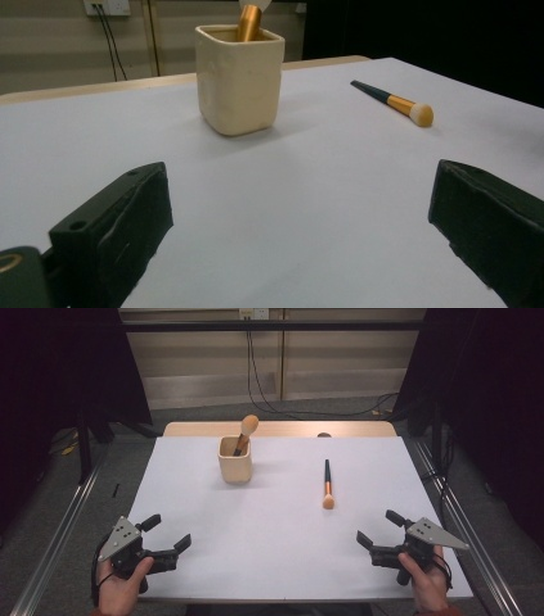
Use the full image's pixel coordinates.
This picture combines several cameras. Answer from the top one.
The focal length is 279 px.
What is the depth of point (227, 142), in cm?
32.2
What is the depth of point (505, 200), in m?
0.067
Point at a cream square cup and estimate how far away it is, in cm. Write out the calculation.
Position in the image: (239, 78)
Edges: (239, 43), (239, 134)
Apparent span = 134 - 43 = 91 px
Real span ≈ 10.2 cm
Depth = focal length · real span / apparent span = 279 · 10.2 / 91 = 31.3 cm
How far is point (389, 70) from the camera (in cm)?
63.0
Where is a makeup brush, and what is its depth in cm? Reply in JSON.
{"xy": [249, 21], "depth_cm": 31.8}
